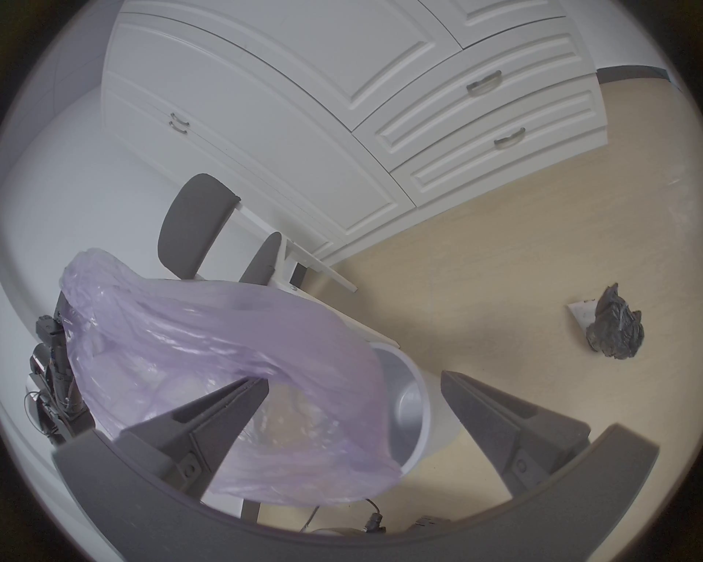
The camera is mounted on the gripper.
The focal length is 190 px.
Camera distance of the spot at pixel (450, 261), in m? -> Depth: 0.561 m.
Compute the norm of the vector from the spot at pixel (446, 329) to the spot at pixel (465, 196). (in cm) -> The distance is about 49.2 cm.
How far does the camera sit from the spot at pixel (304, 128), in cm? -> About 49.8 cm.
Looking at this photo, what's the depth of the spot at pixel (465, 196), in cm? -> That's 60.2 cm.
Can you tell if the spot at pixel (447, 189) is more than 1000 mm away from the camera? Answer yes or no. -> no
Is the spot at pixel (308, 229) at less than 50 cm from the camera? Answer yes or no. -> no
